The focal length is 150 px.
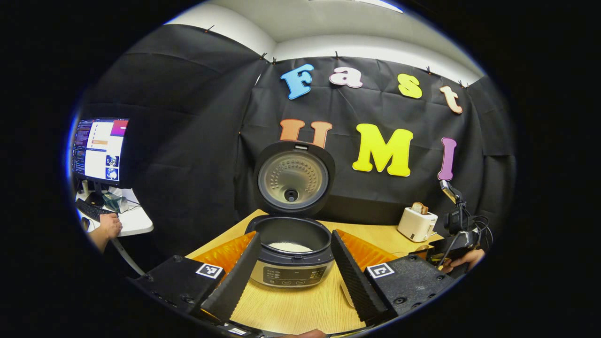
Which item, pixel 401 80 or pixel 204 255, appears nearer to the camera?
pixel 204 255

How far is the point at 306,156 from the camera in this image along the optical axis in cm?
36.6

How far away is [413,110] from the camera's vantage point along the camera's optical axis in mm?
608

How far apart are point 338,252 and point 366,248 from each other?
0.028 metres

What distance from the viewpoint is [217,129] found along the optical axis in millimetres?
779

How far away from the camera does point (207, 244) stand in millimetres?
370

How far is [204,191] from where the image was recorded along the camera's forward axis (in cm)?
76.0

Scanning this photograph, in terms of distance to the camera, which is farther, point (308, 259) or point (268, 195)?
point (268, 195)

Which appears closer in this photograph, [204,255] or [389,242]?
[204,255]

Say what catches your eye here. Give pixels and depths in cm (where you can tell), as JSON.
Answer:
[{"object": "rice cooker", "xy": [292, 256], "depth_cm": 22.2}, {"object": "tabletop", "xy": [300, 305]}]

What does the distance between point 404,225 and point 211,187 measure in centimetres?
110.1

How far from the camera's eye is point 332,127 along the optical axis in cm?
78.4

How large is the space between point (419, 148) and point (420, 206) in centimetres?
34.7

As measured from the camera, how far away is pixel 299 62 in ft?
2.857

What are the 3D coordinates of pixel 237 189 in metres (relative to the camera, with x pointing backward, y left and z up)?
(-0.907, 0.394, -0.141)

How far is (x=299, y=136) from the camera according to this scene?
84.1cm

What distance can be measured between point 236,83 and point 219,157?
59.4 centimetres

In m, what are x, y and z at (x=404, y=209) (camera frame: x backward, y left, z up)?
(-0.648, -0.577, -0.242)
